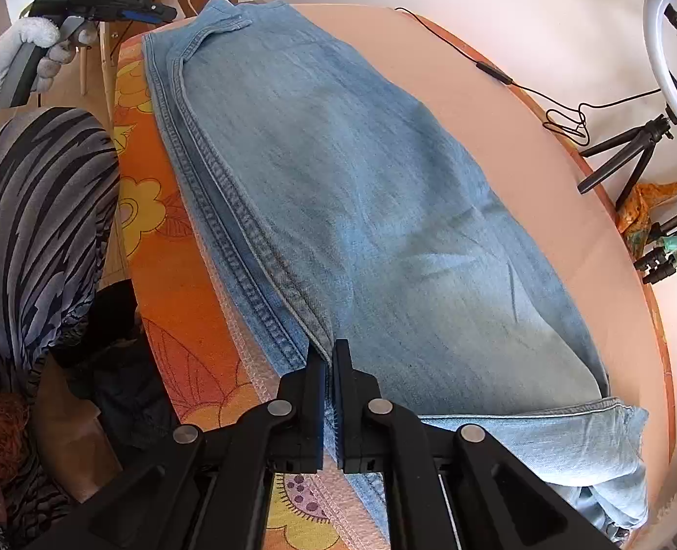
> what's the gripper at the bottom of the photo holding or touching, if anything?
the edge of the blue jeans
> what depth is the jeans at (369, 198) at
19.6 cm, roughly.
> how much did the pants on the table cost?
can't tell the price of the pants from this photo.
> Which is nearer in depth, the spot at (184, 305) or pixel (237, 105)?
the spot at (184, 305)
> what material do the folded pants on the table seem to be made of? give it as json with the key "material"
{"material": "denim"}
